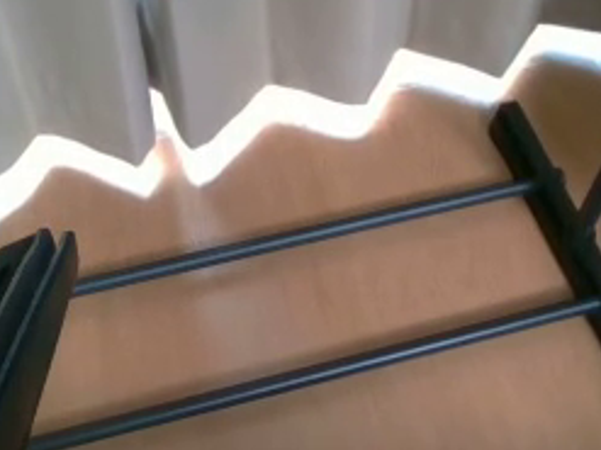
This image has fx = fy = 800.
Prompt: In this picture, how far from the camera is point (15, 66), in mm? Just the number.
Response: 868

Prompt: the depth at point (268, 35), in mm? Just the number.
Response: 938

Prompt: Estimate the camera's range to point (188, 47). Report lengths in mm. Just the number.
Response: 845

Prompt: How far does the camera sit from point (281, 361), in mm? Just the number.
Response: 829

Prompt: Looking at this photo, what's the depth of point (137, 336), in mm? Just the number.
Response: 846

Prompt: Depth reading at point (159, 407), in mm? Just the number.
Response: 784

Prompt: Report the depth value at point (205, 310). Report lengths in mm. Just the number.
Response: 865

